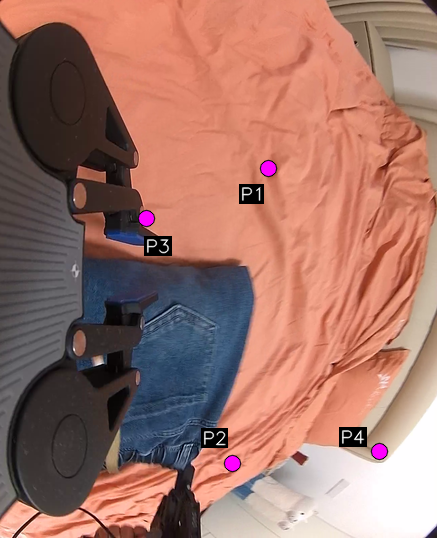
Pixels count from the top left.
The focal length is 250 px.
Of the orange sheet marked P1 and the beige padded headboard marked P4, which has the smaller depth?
the orange sheet
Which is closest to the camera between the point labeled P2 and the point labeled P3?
the point labeled P3
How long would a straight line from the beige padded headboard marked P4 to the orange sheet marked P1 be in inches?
67.9 inches
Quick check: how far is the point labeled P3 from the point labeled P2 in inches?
27.5 inches
